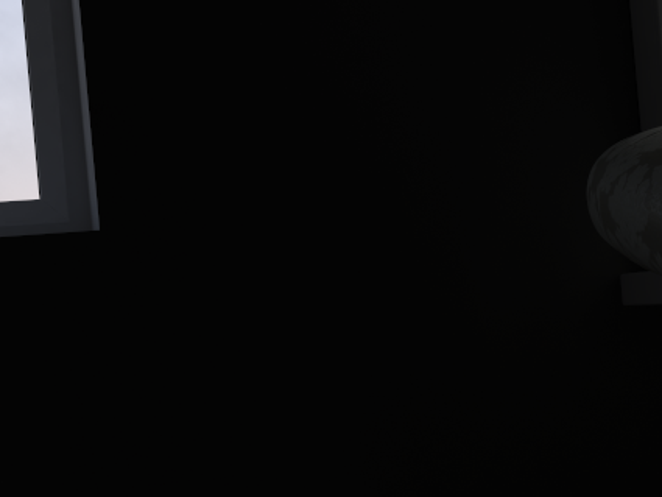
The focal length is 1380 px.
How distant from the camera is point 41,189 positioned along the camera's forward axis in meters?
2.95

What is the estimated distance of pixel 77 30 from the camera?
2.85m

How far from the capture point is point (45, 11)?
2971 mm

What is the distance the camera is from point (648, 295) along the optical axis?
276cm

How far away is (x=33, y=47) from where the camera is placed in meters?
2.96

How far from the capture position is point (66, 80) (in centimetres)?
298
